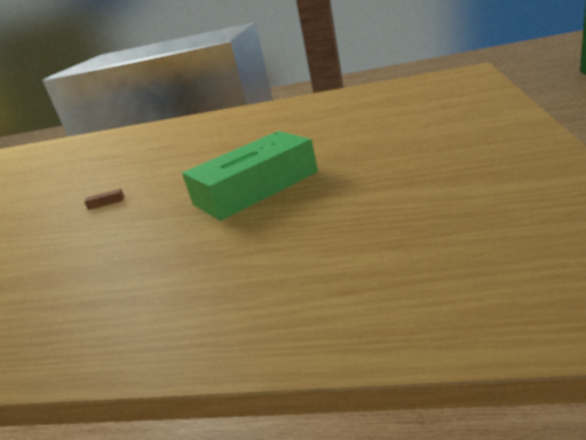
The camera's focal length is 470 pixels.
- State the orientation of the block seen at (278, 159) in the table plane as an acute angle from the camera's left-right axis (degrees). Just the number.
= 37
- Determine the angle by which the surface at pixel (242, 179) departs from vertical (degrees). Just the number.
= 1
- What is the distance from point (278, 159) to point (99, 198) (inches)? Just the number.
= 13.4
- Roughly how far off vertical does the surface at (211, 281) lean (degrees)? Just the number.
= 90
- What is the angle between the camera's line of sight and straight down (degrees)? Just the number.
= 62
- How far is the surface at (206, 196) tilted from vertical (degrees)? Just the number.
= 1
